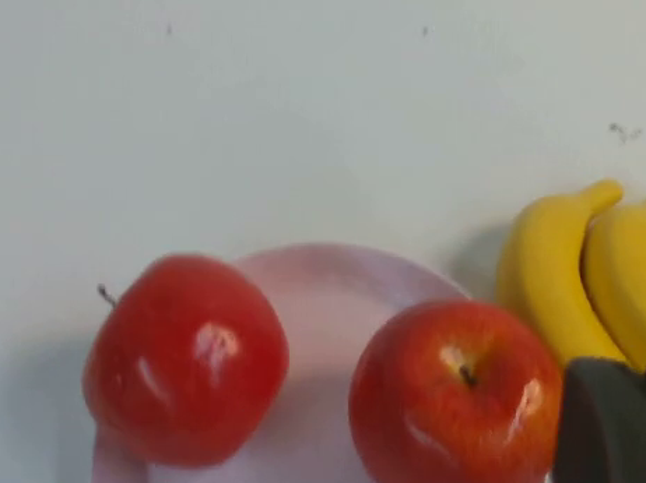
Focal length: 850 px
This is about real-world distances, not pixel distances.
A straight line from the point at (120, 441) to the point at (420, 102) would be 0.250 meters long.
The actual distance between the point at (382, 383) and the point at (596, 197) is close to 0.163 meters.
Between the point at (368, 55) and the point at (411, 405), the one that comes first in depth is the point at (411, 405).
